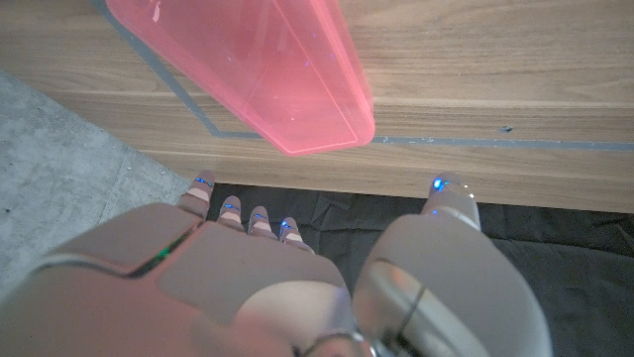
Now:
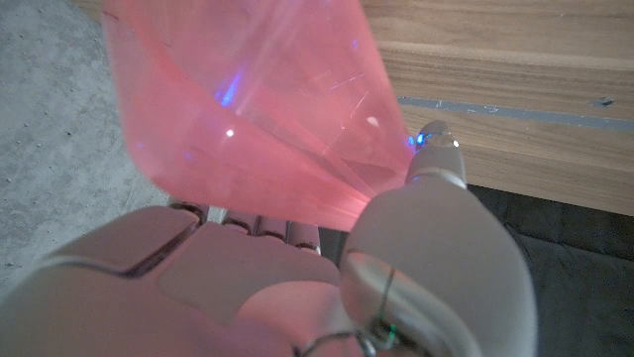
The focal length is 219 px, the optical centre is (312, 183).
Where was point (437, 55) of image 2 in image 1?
[375, 104]
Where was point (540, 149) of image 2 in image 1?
[473, 165]
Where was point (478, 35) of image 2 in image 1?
[404, 89]
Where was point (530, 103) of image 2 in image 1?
[455, 133]
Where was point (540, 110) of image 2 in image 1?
[464, 138]
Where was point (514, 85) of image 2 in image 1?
[440, 122]
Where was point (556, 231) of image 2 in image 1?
[503, 229]
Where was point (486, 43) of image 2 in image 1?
[411, 94]
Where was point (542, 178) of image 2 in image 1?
[481, 187]
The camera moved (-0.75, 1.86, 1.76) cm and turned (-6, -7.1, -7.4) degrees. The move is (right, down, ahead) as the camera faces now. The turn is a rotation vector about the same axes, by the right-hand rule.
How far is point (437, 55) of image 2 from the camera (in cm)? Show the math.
In image 1: (375, 104)
Lens distortion: small, but non-square pixels can throw off triangulation
Depth by eye ≈ 22.3 cm
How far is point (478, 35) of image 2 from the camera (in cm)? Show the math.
In image 1: (404, 89)
Lens distortion: small, but non-square pixels can throw off triangulation
Depth by eye ≈ 19.5 cm
